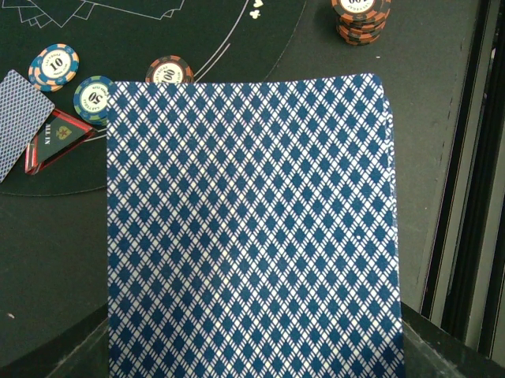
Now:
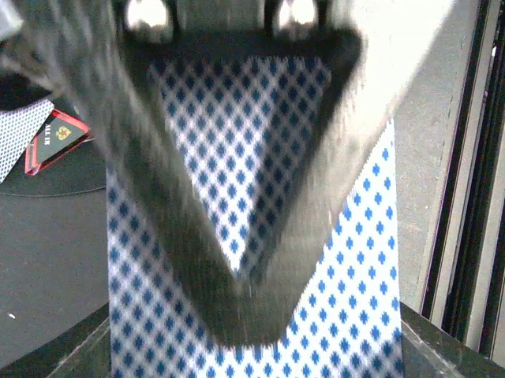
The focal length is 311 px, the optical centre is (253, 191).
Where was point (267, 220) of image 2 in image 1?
moved
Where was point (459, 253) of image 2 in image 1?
[458, 254]
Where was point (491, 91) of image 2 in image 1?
[490, 94]
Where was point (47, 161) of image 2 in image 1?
[47, 161]
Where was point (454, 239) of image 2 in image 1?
[453, 240]
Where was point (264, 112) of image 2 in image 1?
moved
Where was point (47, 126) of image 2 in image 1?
[48, 126]
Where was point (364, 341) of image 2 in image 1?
moved
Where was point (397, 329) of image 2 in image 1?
moved
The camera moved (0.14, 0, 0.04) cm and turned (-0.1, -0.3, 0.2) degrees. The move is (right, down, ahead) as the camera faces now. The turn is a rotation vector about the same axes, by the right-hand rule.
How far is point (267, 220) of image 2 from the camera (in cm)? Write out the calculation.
In image 1: it moved, so can't triangulate
Depth by eye ≈ 6.8 cm
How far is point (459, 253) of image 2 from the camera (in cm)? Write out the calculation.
In image 1: (458, 254)
Lens distortion: small
With the camera's turn undone = (458, 254) rotated by (0.1, 0.3, -0.2) degrees = (460, 253)
Disparity in x = 460 - 459 = 1 px, too small to triangulate
Depth by eye ≈ 23.5 cm
